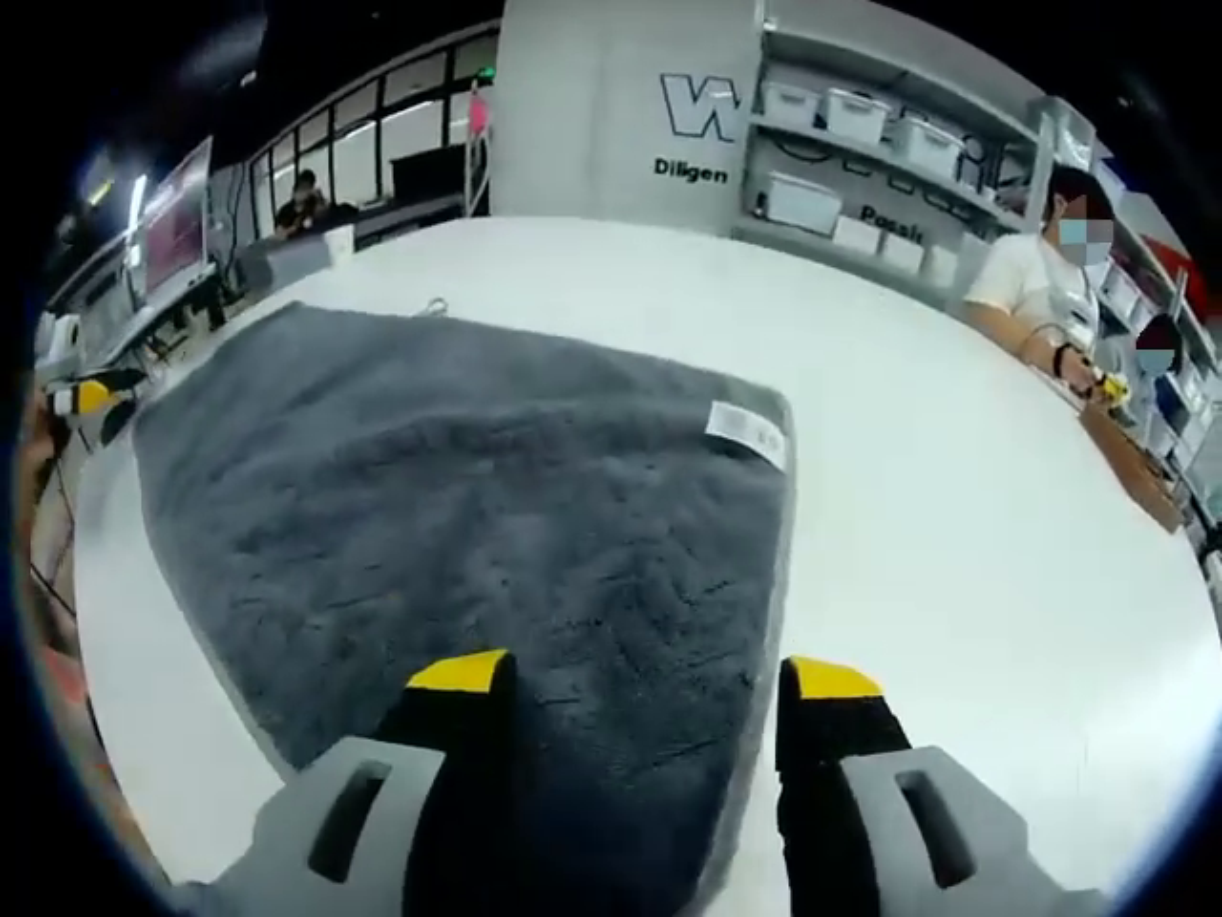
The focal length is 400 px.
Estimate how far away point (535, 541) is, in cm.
16.8
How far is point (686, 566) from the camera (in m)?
0.16
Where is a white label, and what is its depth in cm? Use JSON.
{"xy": [749, 434], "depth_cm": 22.9}
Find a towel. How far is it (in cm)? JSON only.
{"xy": [480, 497], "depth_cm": 18.5}
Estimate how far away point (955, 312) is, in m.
0.87
